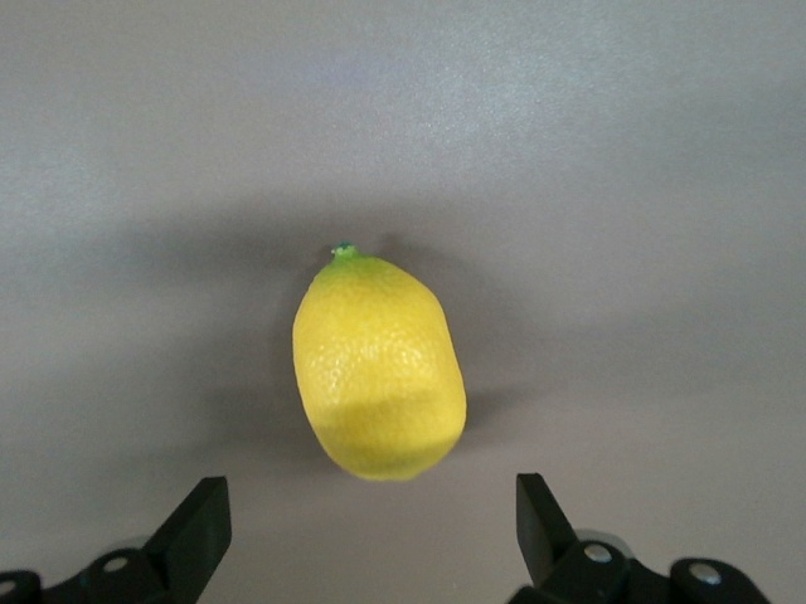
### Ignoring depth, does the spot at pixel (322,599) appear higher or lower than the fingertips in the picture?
lower

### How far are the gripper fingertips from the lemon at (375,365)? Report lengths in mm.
40 mm

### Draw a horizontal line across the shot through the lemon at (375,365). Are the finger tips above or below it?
below

